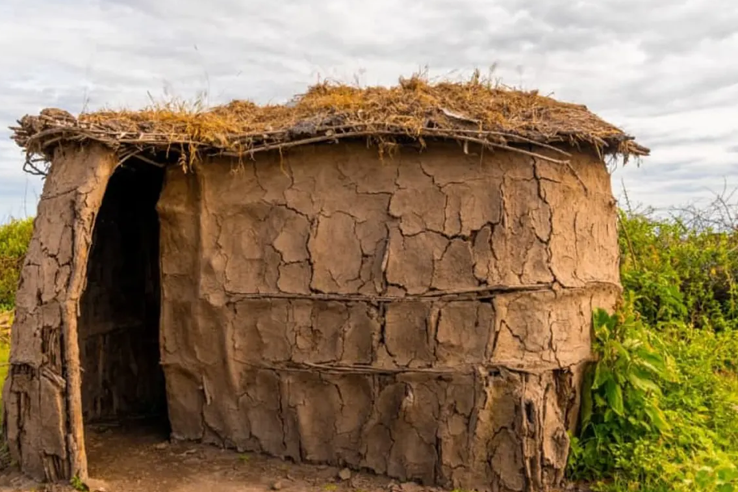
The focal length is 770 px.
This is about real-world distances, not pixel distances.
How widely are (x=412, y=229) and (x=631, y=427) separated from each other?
1966 mm

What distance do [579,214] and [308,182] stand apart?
6.16 feet

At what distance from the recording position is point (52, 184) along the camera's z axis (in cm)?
531

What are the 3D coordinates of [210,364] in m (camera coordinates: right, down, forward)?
(-1.16, 0.86, 5.60)

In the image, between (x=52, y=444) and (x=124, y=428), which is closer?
(x=52, y=444)

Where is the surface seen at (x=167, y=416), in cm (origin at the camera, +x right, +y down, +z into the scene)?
(-178, 150, 674)

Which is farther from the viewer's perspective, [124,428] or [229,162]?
[124,428]

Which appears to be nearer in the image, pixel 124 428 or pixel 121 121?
pixel 121 121

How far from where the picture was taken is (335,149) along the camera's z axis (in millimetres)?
5206

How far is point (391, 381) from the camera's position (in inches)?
200

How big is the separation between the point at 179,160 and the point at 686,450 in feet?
13.1

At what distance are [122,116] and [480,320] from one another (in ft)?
9.29

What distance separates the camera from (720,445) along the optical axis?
5.70 meters

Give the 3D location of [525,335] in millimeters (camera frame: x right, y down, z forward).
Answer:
(999, 573, 4967)

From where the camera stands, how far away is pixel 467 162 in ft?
16.5

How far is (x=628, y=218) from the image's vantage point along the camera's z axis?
10831mm

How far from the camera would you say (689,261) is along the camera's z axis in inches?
394

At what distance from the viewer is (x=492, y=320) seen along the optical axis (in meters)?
4.92

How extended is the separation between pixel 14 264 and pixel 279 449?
1076 cm

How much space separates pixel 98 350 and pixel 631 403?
173 inches

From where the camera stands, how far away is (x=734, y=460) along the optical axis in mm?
5414
